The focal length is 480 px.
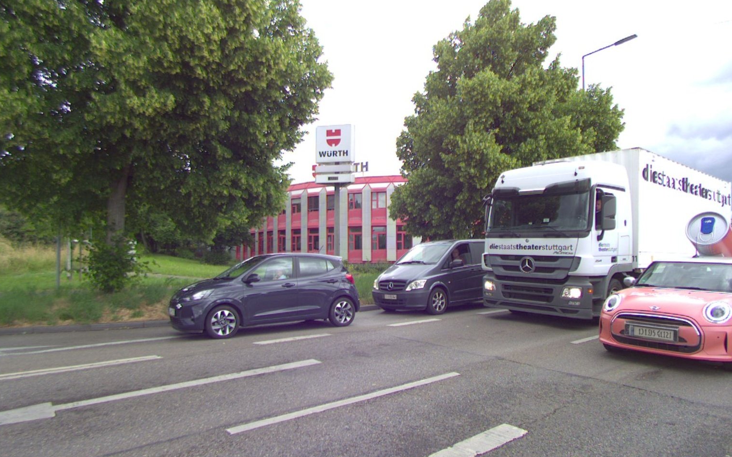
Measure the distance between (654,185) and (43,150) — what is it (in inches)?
540

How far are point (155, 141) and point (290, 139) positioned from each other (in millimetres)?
3319

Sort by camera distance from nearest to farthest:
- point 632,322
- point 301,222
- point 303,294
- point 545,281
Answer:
point 632,322 < point 303,294 < point 545,281 < point 301,222

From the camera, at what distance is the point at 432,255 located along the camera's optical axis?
13.7 meters

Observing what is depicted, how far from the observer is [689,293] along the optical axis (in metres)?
6.40

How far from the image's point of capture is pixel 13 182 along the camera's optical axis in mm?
11165

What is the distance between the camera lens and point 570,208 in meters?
11.5

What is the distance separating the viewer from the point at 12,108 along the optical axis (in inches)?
344

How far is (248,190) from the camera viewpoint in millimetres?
13019

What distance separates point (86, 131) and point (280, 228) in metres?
35.4

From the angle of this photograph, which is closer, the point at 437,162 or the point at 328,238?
the point at 437,162

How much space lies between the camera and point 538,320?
9892 millimetres

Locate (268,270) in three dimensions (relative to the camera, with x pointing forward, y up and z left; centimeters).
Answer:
(1024, -86, 210)

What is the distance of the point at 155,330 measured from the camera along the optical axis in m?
9.25

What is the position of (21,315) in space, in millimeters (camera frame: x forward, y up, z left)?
(9978, -1788, 7332)

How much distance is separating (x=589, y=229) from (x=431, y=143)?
11.2 m

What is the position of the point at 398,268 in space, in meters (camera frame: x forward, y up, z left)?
(12.18, -0.98, -0.83)

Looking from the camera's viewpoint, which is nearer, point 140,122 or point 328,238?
point 140,122

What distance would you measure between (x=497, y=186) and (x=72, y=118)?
369 inches

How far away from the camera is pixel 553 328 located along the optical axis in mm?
9048

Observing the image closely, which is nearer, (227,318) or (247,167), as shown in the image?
(227,318)

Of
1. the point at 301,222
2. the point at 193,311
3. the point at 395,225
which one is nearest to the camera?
the point at 193,311

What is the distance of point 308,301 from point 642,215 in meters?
7.43
